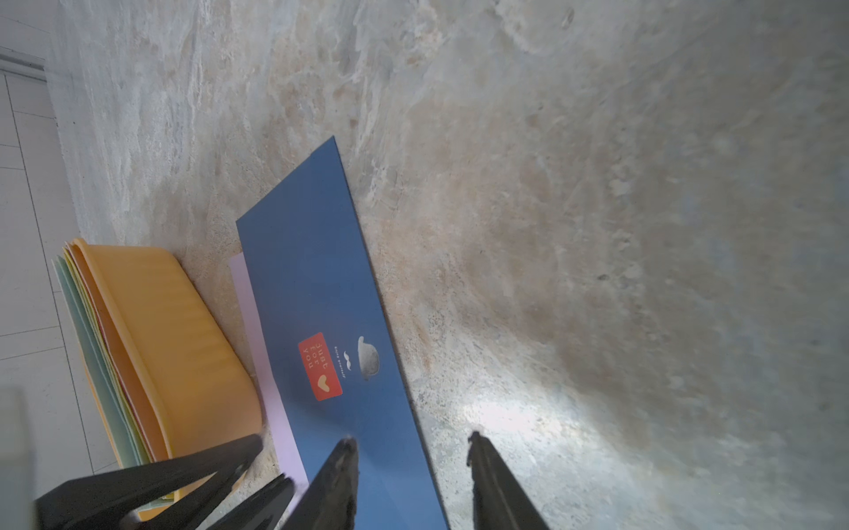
How far are the gripper fingertips from the red sticker at (x=316, y=359)? Roughly is fine.
Answer: 12 centimeters
